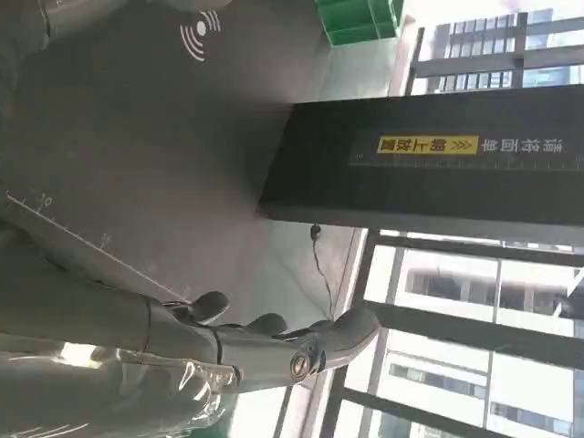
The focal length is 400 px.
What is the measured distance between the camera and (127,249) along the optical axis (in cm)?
25.1

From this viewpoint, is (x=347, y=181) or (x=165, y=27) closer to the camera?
(x=165, y=27)

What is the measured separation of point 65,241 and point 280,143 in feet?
0.817

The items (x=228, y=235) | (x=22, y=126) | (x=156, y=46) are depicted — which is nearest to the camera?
(x=22, y=126)

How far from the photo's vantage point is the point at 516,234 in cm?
30.1

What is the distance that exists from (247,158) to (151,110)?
12.1 cm

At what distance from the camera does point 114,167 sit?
0.235 metres

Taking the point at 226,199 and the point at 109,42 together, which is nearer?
the point at 109,42

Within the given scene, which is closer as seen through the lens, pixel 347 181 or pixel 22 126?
pixel 22 126

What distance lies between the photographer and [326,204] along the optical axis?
0.360 meters

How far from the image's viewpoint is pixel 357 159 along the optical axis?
369mm

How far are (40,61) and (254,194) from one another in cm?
21.9

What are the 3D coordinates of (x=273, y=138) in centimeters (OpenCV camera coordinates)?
(-2.0, -8.3, 40.5)

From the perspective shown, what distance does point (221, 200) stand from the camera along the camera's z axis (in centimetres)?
33.5

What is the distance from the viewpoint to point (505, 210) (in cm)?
30.0

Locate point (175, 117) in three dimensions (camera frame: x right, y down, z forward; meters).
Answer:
(-0.083, -0.072, 0.277)

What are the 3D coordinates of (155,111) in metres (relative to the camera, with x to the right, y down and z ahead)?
(-0.091, -0.072, 0.261)

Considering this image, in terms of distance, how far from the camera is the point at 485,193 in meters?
0.311

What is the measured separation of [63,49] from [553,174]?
1.091 ft

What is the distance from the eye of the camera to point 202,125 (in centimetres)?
30.3

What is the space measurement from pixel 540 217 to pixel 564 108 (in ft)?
0.330

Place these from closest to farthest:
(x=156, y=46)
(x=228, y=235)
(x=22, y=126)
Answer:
(x=22, y=126), (x=156, y=46), (x=228, y=235)

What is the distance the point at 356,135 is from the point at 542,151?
0.153 metres
